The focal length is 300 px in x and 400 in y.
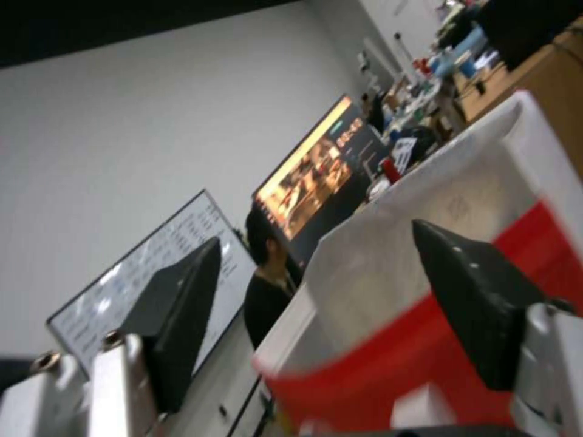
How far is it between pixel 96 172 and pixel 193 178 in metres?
0.852

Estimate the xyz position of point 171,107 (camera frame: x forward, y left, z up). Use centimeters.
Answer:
(321.5, 129.3, 92.2)

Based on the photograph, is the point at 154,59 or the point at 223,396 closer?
the point at 223,396

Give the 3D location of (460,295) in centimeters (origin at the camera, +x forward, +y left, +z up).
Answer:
(10.2, -5.9, -2.0)

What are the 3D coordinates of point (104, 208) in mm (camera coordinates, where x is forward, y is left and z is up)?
(2452, 1551, 75)

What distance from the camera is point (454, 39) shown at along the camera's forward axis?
2.164 metres

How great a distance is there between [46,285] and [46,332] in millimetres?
250

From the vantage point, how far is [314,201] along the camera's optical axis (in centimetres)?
140.9

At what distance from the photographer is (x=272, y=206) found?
4.559 ft

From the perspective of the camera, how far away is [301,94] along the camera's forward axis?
4810mm

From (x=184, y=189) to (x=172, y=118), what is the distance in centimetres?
66.5

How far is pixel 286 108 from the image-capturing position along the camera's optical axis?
4.439 metres

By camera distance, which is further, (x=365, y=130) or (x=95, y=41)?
(x=95, y=41)

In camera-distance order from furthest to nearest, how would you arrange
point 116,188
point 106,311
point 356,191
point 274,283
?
1. point 116,188
2. point 106,311
3. point 274,283
4. point 356,191

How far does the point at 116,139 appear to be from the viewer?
2723mm

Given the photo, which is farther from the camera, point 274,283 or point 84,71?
point 84,71

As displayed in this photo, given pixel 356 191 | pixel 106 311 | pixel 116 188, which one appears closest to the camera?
pixel 356 191

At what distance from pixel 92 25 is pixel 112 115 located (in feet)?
2.533

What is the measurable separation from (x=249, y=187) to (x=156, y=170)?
40.20 inches

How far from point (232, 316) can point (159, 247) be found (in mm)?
780

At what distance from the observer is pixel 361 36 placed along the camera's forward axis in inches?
214.36

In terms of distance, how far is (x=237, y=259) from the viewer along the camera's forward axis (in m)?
2.932

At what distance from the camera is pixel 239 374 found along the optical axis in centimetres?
272.2
